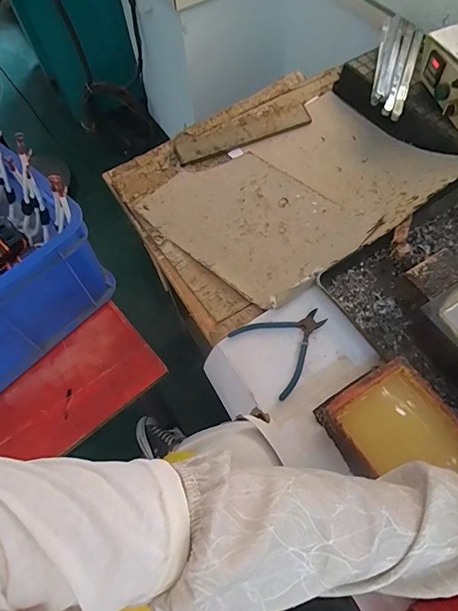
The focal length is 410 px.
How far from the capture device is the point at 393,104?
0.790 m

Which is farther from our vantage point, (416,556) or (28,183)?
(28,183)

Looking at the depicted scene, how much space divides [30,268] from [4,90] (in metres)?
1.617

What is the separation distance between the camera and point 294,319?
2.090 ft

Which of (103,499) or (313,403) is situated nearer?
(103,499)

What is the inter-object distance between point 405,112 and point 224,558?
829 millimetres

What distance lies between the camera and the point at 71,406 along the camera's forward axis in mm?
681

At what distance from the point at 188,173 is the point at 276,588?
75.2 cm

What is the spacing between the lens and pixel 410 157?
798 mm

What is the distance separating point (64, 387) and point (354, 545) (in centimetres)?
55.2

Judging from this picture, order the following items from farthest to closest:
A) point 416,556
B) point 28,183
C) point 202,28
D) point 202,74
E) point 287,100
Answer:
1. point 202,74
2. point 202,28
3. point 287,100
4. point 28,183
5. point 416,556

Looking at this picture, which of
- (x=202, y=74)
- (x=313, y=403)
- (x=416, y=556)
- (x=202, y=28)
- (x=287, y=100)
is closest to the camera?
(x=416, y=556)

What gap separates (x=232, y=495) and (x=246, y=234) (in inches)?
22.05

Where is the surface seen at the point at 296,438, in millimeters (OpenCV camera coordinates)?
(92, 181, 558)

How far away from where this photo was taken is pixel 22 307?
629 millimetres

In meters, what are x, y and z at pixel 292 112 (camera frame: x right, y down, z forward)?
(0.142, -0.428, 0.901)

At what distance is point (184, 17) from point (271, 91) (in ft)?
1.571

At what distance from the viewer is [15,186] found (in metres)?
0.734

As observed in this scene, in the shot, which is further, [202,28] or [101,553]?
[202,28]

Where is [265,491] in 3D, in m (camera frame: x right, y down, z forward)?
(0.026, 0.130, 0.287)

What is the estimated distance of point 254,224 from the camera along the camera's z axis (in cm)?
78.0

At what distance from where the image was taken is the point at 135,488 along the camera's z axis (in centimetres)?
25.3

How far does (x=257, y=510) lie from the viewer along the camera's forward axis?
0.900 feet
